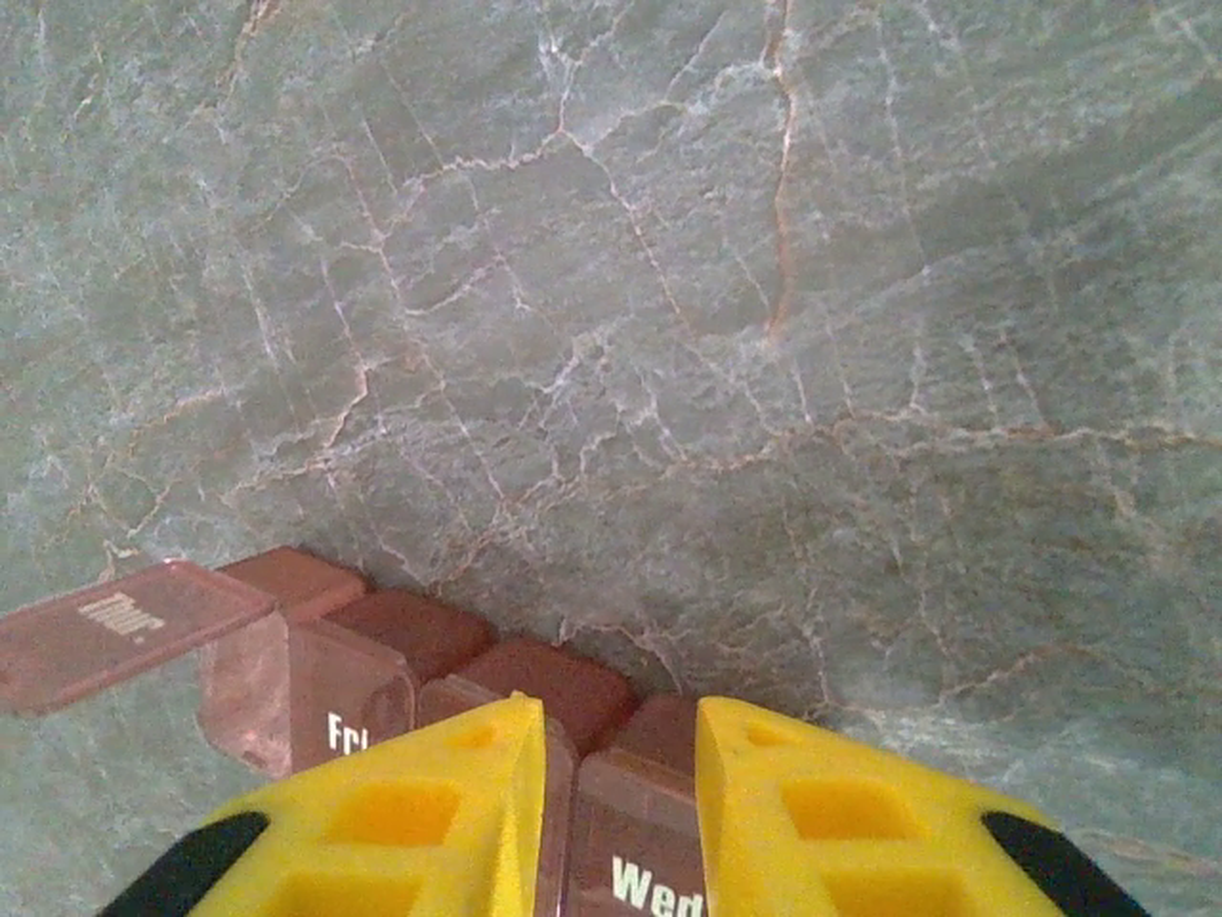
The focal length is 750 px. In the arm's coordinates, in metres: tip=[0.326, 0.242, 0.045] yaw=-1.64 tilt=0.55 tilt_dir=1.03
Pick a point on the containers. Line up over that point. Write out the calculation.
Containers: pixel (411, 637)
Going straight down, the gripper lands at: (705, 645)
Error right in the picture ~ -0.045 m
Error up in the picture ~ -0.002 m
Picture right, in the arm's axes = (cos(yaw), sin(yaw)) = (cos(-1.64), sin(-1.64)) = (-0.069, -0.998)
Picture up, in the arm's axes = (-sin(yaw), cos(yaw)) = (0.998, -0.069)
Move = error right * picture right + error up * picture up = -0.045 * (-0.069, -0.998) + (-0.002) * (0.998, -0.069) = (0.001, 0.045) m
Target = tip + move = (0.326, 0.242) + (0.001, 0.045) = (0.327, 0.287) m
Length of the move = sqrt(0.001**2 + 0.045**2) = 0.045 m
Already lined up (within 0.02 m)? 0.045 >= 0.02, so no
